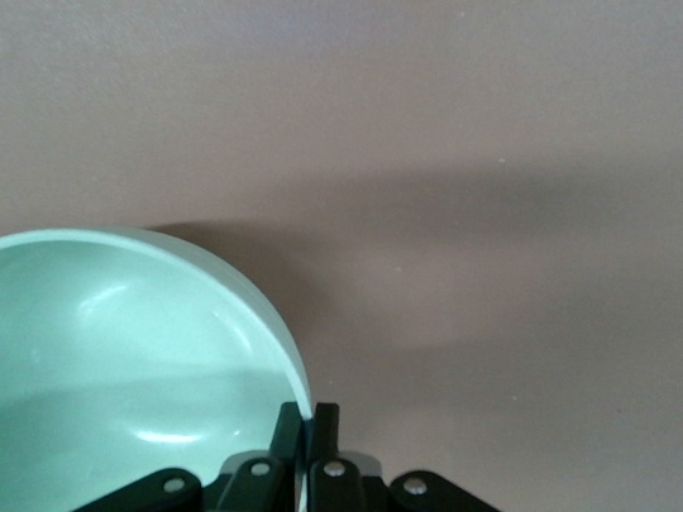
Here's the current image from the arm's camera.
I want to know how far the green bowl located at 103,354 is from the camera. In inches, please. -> About 7.4 inches.
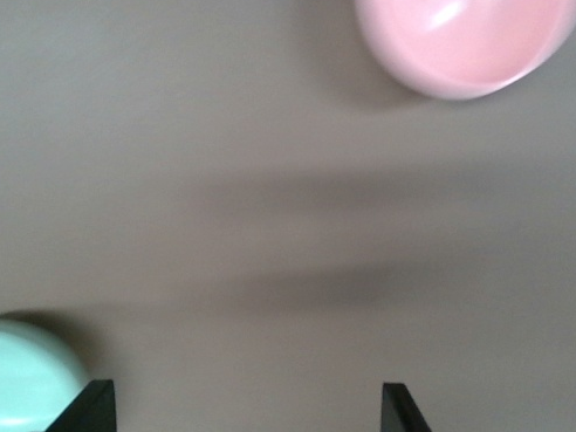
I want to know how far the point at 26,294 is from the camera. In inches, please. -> About 13.3 inches.
